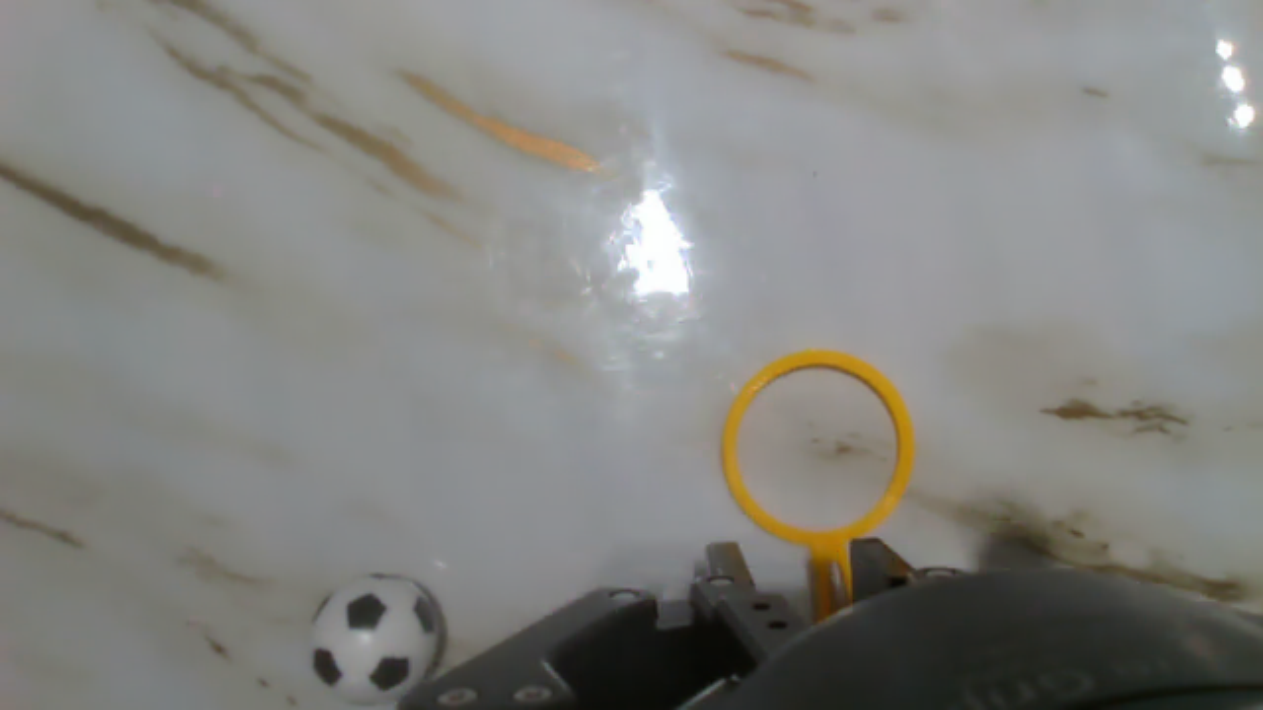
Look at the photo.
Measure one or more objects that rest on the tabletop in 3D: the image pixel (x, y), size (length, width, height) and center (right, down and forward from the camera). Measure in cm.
1. black and white ball: [377, 636], [3.2, 3.2, 3.4], [-7.0, 7.9, 25.8] cm

